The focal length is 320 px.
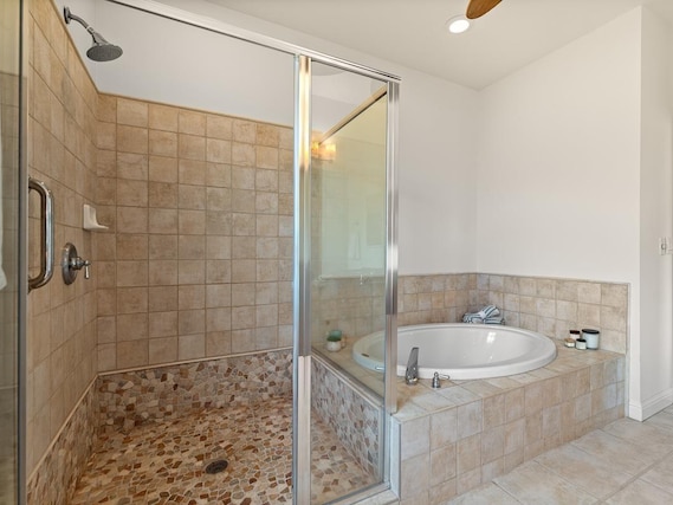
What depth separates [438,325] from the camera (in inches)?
99.8

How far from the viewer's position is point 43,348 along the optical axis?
1.25 m

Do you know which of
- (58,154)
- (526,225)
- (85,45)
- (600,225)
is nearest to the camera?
(58,154)

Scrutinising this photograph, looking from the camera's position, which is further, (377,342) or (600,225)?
(600,225)

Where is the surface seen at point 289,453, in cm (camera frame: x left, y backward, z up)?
(25, -176, -108)

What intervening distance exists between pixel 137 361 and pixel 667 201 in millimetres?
3627

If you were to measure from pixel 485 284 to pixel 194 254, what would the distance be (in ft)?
8.05

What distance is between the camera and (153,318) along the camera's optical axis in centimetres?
210

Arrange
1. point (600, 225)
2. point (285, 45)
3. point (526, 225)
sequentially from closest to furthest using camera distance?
point (285, 45)
point (600, 225)
point (526, 225)

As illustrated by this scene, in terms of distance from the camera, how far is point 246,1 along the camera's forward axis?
6.73 feet

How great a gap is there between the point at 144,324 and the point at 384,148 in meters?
1.80

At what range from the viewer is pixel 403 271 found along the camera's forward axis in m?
2.65

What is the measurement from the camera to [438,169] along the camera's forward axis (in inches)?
112

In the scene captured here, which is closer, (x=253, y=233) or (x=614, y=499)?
(x=614, y=499)

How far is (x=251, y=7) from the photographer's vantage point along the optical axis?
2.09 meters

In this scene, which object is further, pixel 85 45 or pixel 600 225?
pixel 600 225

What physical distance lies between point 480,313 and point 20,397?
2.75 metres

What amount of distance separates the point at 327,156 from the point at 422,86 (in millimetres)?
1794

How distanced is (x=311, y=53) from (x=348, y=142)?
0.45 m

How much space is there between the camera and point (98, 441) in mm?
1881

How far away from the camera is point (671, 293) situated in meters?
2.12

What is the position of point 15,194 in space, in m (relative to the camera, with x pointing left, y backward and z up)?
(0.81, -0.86, 0.15)

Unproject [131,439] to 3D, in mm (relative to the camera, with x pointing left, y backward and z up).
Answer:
(1169, -1911, -1072)
